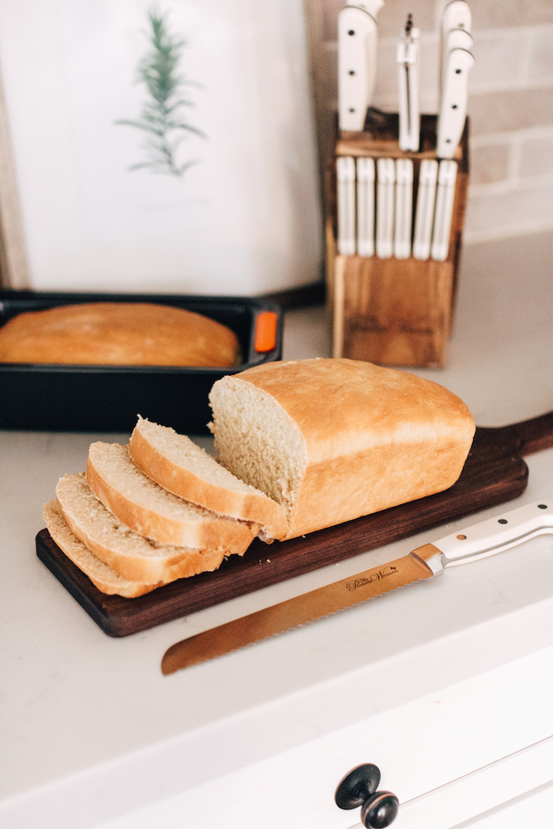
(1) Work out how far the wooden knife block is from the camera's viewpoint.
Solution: 96.5 centimeters.
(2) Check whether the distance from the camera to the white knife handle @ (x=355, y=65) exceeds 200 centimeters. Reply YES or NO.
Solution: NO.
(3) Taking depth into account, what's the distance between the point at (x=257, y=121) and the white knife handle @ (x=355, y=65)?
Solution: 17.0 centimeters.
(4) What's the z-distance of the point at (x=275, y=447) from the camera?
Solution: 75.8 centimeters.
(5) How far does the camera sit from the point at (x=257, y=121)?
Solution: 103.7 centimeters.
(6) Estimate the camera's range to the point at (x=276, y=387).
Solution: 76.1 centimeters.
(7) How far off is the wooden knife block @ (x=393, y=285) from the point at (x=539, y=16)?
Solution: 42.2 centimeters.
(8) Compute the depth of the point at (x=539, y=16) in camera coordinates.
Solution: 117.1 centimeters.
